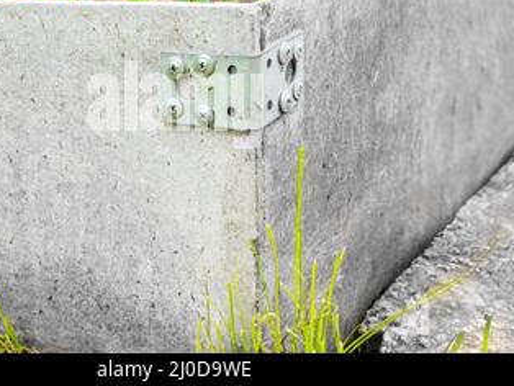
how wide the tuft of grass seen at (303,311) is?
~14.0cm
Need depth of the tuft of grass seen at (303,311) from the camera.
~80.7cm
